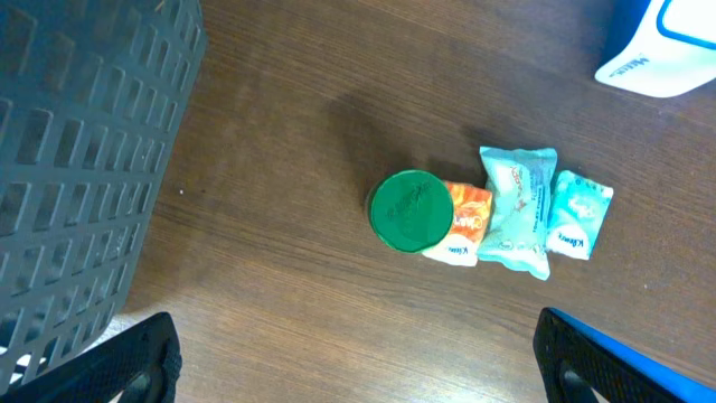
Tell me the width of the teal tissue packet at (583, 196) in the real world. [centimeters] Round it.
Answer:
Approx. 5 cm.
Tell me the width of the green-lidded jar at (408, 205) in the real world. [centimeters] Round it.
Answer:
Approx. 7 cm.
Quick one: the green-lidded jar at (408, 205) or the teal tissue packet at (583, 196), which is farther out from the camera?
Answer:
The teal tissue packet.
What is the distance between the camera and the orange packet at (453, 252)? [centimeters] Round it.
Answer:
Approx. 34 cm.
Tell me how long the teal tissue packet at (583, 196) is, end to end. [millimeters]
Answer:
Approx. 73 mm.
